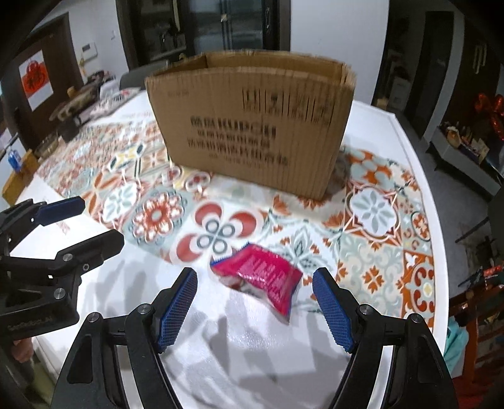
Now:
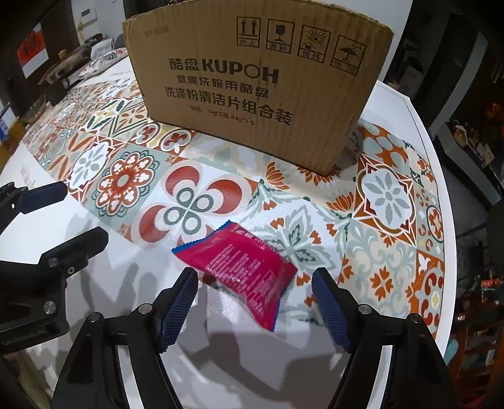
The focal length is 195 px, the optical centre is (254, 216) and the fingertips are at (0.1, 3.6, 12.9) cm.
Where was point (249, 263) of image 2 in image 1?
[267, 267]
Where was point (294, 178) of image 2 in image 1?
[295, 206]
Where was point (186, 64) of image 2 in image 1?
[205, 122]
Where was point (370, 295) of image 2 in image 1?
[364, 289]
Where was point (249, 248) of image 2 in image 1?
[266, 258]
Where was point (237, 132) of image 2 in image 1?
[248, 173]
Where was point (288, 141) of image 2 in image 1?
[287, 178]
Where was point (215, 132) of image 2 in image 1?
[230, 173]
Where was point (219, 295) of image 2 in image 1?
[244, 297]
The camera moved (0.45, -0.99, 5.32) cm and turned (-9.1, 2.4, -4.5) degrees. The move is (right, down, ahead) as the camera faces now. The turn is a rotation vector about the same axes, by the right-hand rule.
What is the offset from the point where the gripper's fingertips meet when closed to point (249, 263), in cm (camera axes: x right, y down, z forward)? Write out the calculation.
Same point in image 1: (267, 267)
Lens distortion: small
With the camera's turn undone = (267, 267) rotated by (9.1, -2.4, 4.5) degrees = (256, 235)
Parallax in y = 235 - 263 = -28 px
Pixels from centre = 235 - 216 = 19 px
Depth = (focal length · move down - pixels from centre · move ahead) / parallax = (195 · (-0.99) - 19 · 5.32) / (-28) = (-193.05 - 101.08) / (-28) = -294.13 / (-28) = 10.5 cm
Right of the camera = (x - centre x) · depth / focal length = (249 - 254) · 10.5 / 195 = -0.3 cm
Down from the camera = (y - centre y) · depth / focal length = (263 - 216) · 10.5 / 195 = 2.5 cm
From the fingertips = (right, down, depth) - fingertips = (-0.3, 2.5, 10.5) - (0.1, 3.6, 12.9) = (-0.4, -1.1, -2.4) cm
Between the fingers? maybe
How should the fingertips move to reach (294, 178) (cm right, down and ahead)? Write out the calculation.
Same point in image 1: (295, 206)
Lens distortion: small
With the camera's turn undone = (295, 206) rotated by (9.1, -2.4, 4.5) degrees = (289, 178)
Parallax in x = 289 - 294 = -5 px, too small to triangulate
Estimated depth ≈ 18.0 cm
Right of the camera ≈ 3.8 cm
Down from the camera ≈ -3.7 cm
From the fingertips = (right, down, depth) - fingertips = (3.8, -3.7, 18.0) - (0.1, 3.6, 12.9) = (3.7, -7.3, 5.1) cm
Between the fingers? no
